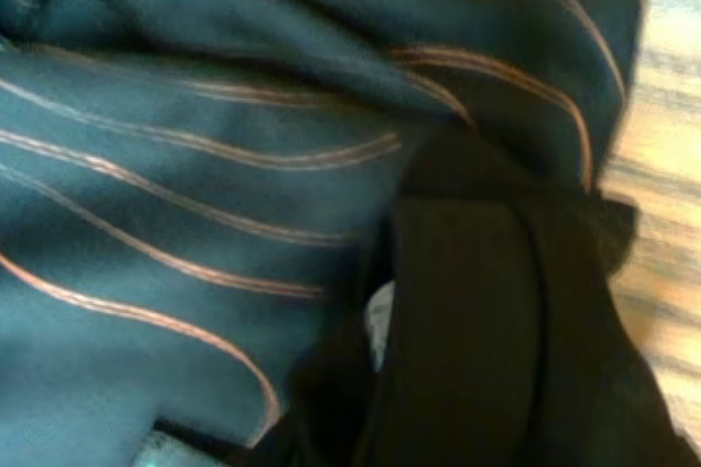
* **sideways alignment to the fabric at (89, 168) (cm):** left by 5.6
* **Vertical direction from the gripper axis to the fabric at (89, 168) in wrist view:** up
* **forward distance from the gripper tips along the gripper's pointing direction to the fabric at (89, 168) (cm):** 3.6
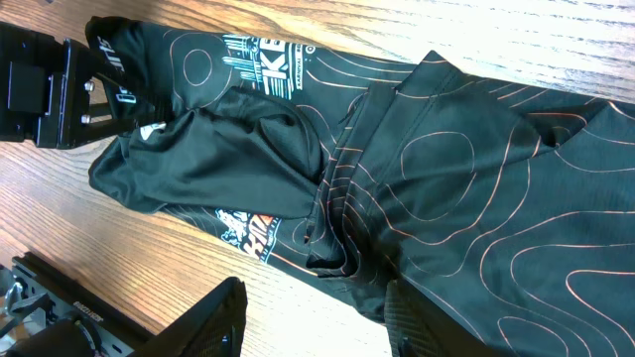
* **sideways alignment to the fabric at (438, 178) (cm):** right by 7.9
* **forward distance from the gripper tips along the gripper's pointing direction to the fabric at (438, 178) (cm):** 11.8
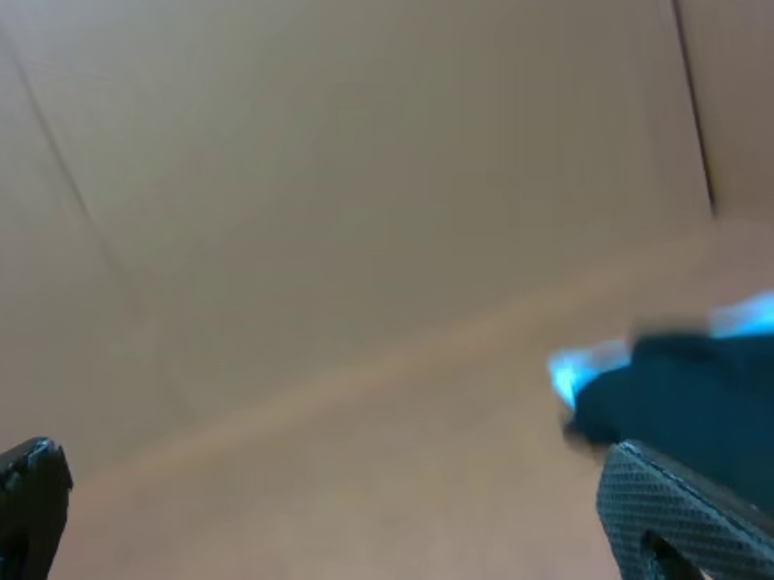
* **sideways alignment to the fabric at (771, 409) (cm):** right by 24.5
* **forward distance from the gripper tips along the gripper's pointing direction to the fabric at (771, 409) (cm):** 18.5
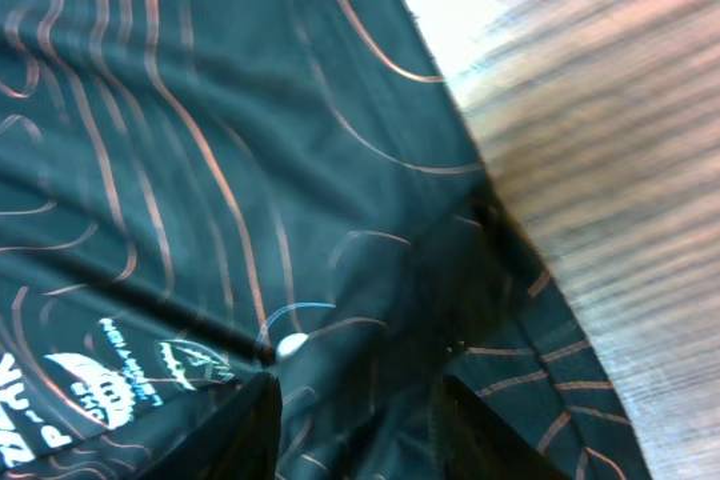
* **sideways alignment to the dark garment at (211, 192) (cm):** left by 4.5
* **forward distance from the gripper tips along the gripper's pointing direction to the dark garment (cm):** 5.7
